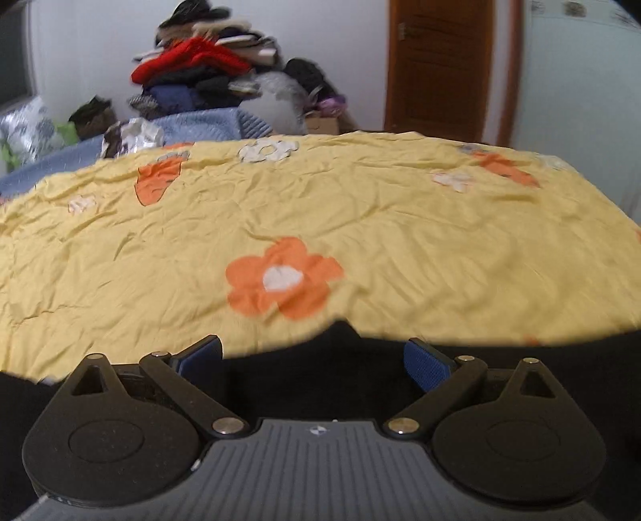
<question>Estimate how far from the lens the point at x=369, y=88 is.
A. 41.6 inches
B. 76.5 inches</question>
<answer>B.</answer>
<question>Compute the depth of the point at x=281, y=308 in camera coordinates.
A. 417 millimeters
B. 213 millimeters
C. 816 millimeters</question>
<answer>B.</answer>
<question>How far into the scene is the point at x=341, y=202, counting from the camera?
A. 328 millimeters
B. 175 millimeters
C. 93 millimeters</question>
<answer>A.</answer>
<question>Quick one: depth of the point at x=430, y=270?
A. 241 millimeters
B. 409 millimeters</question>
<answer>A.</answer>
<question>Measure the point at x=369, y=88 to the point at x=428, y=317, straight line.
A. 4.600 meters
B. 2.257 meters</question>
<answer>B.</answer>
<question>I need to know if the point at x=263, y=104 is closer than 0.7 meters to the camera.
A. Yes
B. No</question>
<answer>B.</answer>
